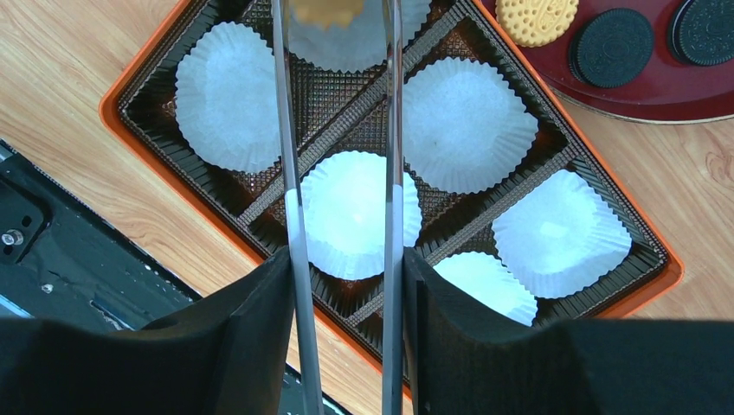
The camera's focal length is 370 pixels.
Camera's-eye view: which sideways move, left or right, would risk hitting the tan cookie at (533, 21)? right
To tow the tan cookie at (533, 21) closer to the centre of the photo, which side of it should the rope be tied to, right or left? left
